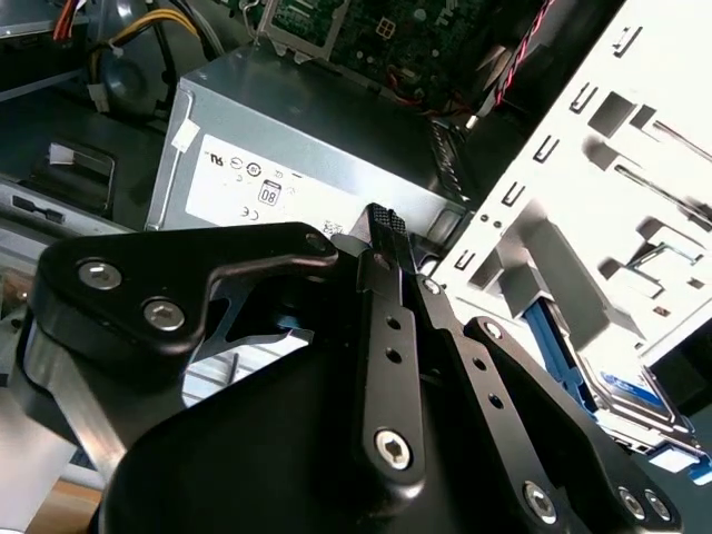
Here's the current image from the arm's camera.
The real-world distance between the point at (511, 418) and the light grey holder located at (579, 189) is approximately thirteen inches.
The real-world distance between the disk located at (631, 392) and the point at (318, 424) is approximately thirteen inches.
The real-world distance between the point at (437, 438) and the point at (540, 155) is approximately five inches.
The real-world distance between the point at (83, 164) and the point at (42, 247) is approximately two inches.
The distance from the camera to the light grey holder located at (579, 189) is fourteen inches.
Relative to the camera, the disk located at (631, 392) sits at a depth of thirteen inches.
